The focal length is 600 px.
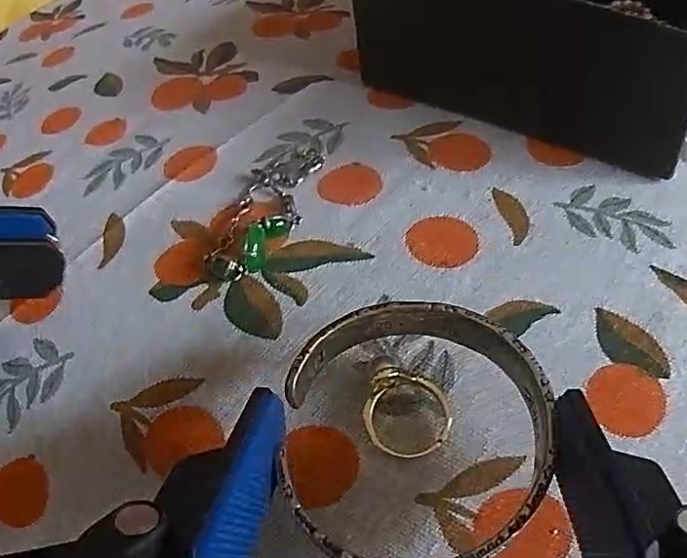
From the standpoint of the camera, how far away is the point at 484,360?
5.80 inches

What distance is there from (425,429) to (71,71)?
0.846 ft

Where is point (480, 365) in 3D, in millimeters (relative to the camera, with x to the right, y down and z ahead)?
(34, 22, 147)

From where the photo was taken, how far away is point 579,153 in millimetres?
194

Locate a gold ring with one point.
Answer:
[407,422]

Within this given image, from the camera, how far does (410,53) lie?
0.680 feet

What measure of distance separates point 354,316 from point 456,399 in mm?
33

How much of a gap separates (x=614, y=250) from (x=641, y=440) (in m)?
0.062

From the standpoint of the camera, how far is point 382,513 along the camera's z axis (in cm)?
12.5

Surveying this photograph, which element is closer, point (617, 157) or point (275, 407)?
point (275, 407)

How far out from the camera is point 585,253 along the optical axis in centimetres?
16.6

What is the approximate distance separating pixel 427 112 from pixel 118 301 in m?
0.129

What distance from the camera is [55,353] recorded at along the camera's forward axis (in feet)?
0.534

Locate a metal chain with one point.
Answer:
(259, 237)

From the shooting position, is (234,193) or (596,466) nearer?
(596,466)

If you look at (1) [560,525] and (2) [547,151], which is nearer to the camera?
(1) [560,525]

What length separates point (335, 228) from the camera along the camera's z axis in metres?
0.183

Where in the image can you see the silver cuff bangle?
(523, 372)

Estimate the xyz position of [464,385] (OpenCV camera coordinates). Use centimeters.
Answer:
(2.9, 2.6, 14.4)

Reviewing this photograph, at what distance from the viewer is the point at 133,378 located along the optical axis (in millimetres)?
155
